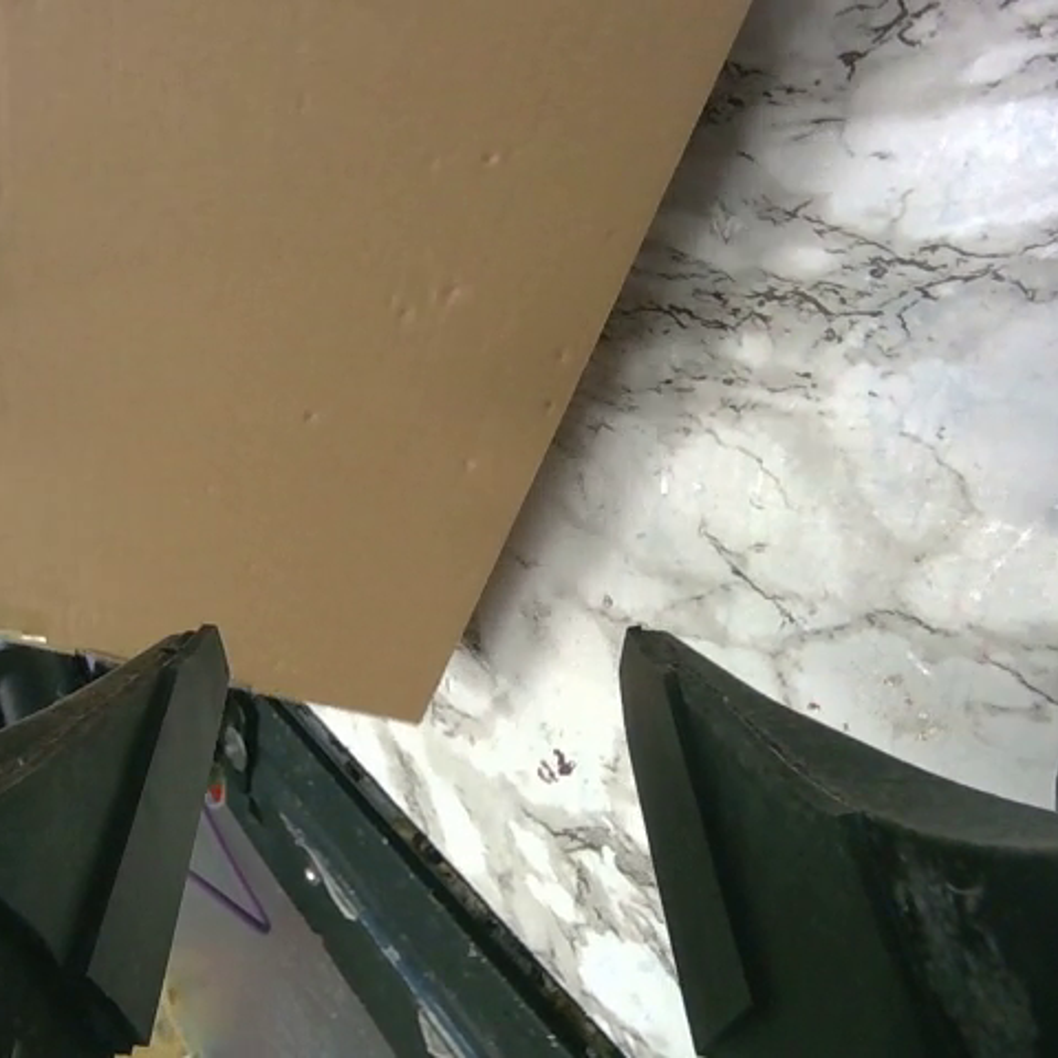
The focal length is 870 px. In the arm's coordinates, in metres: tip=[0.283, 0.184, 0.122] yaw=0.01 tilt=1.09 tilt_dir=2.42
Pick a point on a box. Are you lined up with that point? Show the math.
Box: at (212, 329)
Going straight down, the gripper lands at: (802, 547)
Error right in the picture ~ -0.087 m
Error up in the picture ~ 0.055 m
Picture right, in the arm's axes = (cos(yaw), sin(yaw)) = (cos(0.01), sin(0.01)) = (1.000, 0.010)
Picture up, in the arm's axes = (-sin(yaw), cos(yaw)) = (-0.010, 1.000)
Move = error right * picture right + error up * picture up = -0.087 * (1.000, 0.010) + 0.055 * (-0.010, 1.000) = (-0.088, 0.054) m
Target = tip + move = (0.283, 0.184) + (-0.088, 0.054) = (0.195, 0.238) m
Distance to move = sqrt((-0.088)**2 + 0.054**2) = 0.103 m
Lined up (within 0.02 m)? 0.103 >= 0.02, so no
